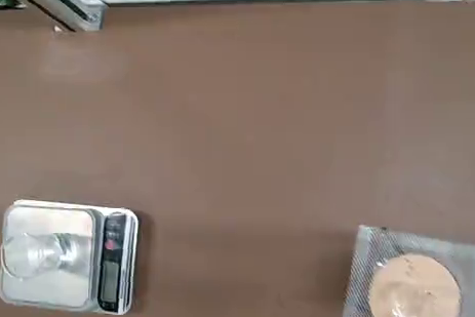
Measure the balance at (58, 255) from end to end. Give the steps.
Actual span ≈ 19.6 cm
Edge pixels: (1, 250), (134, 263)
Span in the image = √((134 - 1)² + (263 - 250)²) = 134 px
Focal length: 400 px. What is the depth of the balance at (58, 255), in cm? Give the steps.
Depth = focal length × actual span / span in the image = 400 × 19.6 / 134 = 58.5 cm
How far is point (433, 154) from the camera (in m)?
0.498
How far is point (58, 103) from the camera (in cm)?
59.9
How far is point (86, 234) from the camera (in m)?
0.549
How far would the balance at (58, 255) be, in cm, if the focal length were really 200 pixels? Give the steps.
Depth = focal length × actual span / span in the image = 200 × 19.6 / 134 = 29.3 cm
